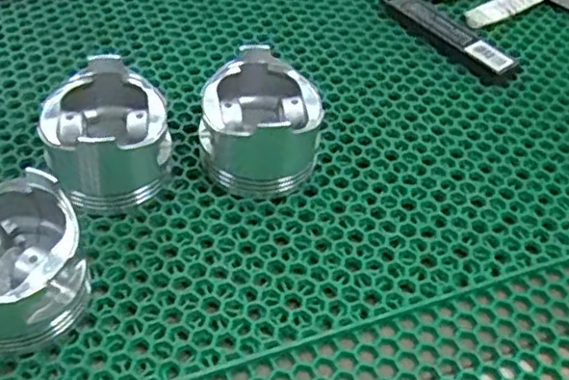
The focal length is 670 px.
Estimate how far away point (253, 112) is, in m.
0.378
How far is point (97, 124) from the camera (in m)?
0.358
